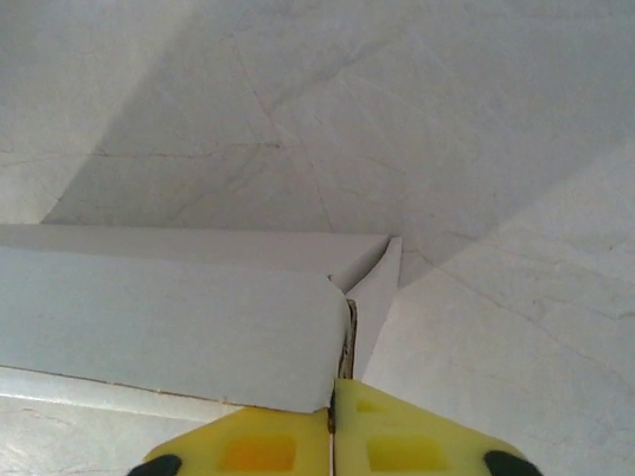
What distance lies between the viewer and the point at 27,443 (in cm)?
28.5

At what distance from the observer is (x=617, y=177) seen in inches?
7.55

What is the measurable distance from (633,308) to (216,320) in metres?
0.187

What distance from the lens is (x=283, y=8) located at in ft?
0.709

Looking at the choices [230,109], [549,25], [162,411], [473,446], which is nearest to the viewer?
[473,446]

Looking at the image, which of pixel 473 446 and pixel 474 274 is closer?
pixel 473 446

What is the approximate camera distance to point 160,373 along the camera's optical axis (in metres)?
0.088

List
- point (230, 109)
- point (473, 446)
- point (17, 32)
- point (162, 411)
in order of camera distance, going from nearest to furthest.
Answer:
point (473, 446) → point (162, 411) → point (230, 109) → point (17, 32)

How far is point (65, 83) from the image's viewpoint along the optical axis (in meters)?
0.249

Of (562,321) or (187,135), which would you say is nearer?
(562,321)

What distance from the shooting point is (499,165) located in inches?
7.96

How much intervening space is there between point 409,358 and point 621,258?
0.102 m

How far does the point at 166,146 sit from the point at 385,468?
0.207 meters

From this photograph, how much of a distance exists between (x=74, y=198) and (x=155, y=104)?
7.1cm

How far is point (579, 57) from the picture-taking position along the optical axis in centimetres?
18.9

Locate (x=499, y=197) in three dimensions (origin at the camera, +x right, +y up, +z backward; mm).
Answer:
(80, 18, -204)

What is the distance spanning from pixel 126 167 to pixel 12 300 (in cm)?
15.2

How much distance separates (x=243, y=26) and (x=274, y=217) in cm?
9.3

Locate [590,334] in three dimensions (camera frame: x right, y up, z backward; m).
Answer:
(0.120, -0.042, -0.202)

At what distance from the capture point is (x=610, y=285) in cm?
19.7

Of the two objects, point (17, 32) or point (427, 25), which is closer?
point (427, 25)

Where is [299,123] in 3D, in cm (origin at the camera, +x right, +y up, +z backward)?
(-0.9, 5.4, -22.1)

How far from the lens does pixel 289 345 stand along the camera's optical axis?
0.284 ft
